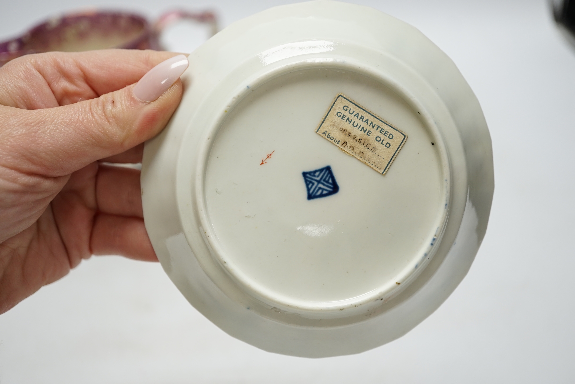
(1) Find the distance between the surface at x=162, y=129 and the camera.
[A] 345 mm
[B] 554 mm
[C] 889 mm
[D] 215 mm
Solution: [D]
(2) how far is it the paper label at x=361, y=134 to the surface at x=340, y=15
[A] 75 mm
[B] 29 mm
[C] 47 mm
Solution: [C]
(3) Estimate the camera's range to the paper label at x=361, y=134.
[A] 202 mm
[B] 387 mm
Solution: [A]
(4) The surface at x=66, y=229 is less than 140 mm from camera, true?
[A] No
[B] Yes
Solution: [A]
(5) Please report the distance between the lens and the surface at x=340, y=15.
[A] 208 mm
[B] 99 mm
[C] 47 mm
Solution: [A]
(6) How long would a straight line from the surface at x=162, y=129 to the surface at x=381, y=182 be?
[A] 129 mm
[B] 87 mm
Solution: [B]
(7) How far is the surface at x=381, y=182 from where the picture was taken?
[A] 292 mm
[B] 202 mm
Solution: [B]
